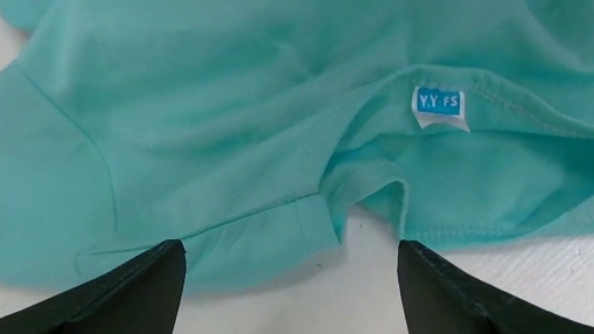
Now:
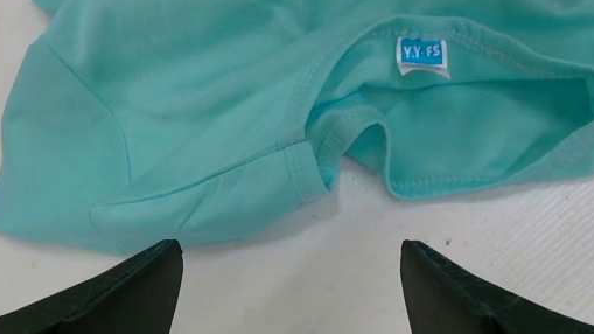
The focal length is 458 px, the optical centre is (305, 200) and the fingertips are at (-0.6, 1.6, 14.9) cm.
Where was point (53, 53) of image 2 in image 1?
[28, 79]
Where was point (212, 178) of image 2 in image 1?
[215, 228]
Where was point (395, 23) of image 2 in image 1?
[413, 73]
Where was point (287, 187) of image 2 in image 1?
[298, 241]
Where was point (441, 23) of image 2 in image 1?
[461, 75]
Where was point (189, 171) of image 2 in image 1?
[188, 217]
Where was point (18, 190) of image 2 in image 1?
out of view
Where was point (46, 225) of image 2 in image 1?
[21, 268]
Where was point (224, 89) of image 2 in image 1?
[224, 127]
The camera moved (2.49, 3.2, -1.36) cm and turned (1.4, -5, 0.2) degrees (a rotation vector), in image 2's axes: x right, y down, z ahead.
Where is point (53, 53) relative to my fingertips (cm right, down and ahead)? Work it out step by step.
Match in image 1: (28, 79)
Lens distortion: small
With the camera's turn undone = (28, 79) rotated by (-1.4, 5, -0.2) degrees = (81, 97)
Parallax in y = 97 - 53 = 44 px
Pixels from centre = 97 - 200 = -103 px
Depth = (focal length * move down - pixels from centre * move ahead) / parallax = (458 * 3.2 - (-103) * (-1.36)) / 44 = (1465.6 - 140.08) / 44 = 1325.52 / 44 = 30.1 cm
Right of the camera: about -16.8 cm
Down from the camera: about -9.8 cm
From the fingertips = (right, down, depth) - fingertips = (-16.8, -9.8, 30.1) - (-0.6, 1.6, 14.9) = (-16.2, -11.4, 15.2) cm
Between the fingers? no
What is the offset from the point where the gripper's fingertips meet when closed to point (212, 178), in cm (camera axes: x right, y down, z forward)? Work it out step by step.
Match in image 1: (215, 228)
Lens distortion: small
With the camera's turn undone = (215, 228) rotated by (-1.4, 5, -0.2) degrees = (256, 239)
Parallax in y = 239 - 178 = 61 px
Pixels from centre = 239 - 200 = 39 px
Depth = (focal length * move down - pixels from centre * move ahead) / parallax = (458 * 3.2 - 39 * (-1.36)) / 61 = (1465.6 - (-53.04)) / 61 = 1518.64 / 61 = 24.9 cm
Right of the camera = (x - centre x) * depth / focal length = (212 - 305) * 24.9 / 458 = -5.1 cm
Down from the camera = (y - centre y) * depth / focal length = (178 - 200) * 24.9 / 458 = -1.2 cm
From the fingertips = (right, down, depth) - fingertips = (-5.1, -1.2, 24.9) - (-0.6, 1.6, 14.9) = (-4.5, -2.8, 10.0) cm
Between the fingers? no
